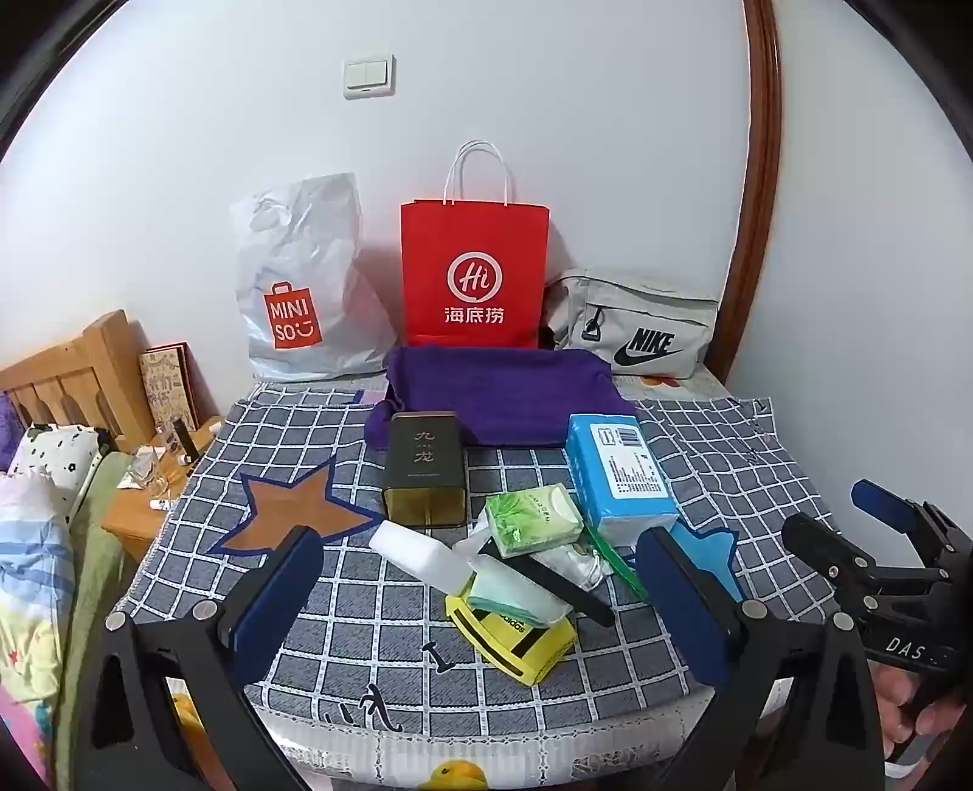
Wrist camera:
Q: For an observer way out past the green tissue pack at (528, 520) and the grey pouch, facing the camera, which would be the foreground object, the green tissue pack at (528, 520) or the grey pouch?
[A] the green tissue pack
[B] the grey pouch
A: [B] the grey pouch
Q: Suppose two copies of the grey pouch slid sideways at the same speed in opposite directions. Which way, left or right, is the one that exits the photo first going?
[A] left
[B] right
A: [B] right
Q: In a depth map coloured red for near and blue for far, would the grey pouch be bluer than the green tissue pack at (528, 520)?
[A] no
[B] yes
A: [B] yes
